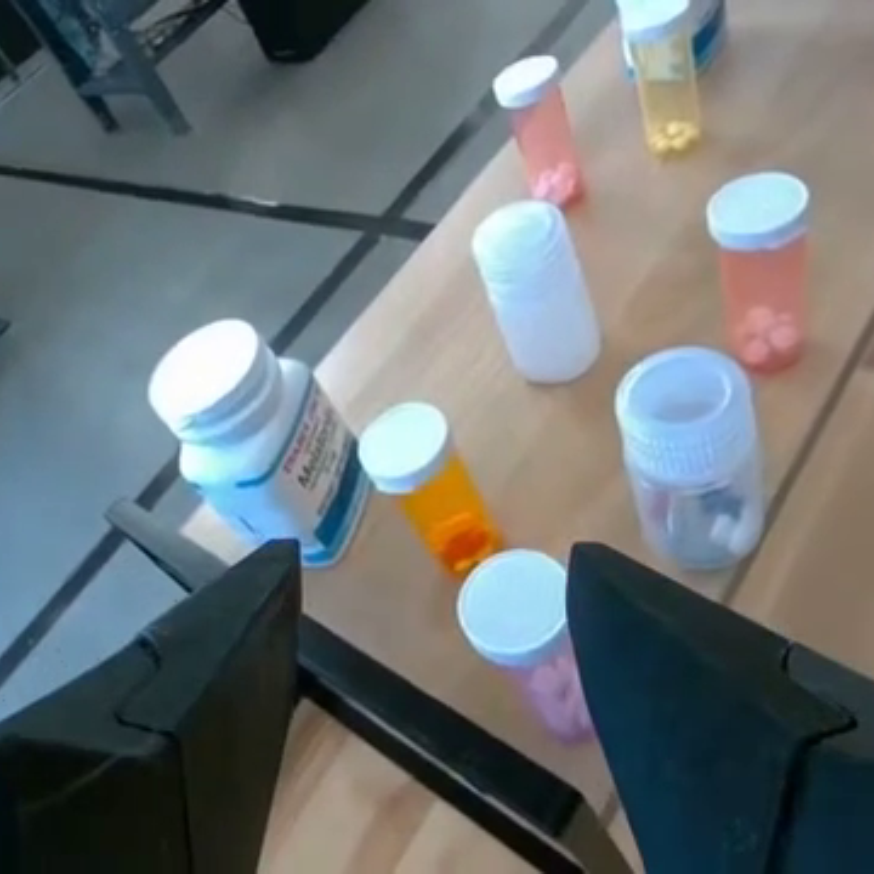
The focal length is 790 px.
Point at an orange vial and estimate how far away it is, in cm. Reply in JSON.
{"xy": [756, 207], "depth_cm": 22.6}
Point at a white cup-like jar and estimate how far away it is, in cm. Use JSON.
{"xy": [680, 399], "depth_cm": 20.2}
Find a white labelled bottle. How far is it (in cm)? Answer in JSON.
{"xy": [525, 253], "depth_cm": 25.4}
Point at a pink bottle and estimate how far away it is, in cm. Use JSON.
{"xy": [525, 86], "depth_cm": 31.9}
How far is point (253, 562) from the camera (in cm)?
9.6
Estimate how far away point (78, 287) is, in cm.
282.0
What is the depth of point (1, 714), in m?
1.725
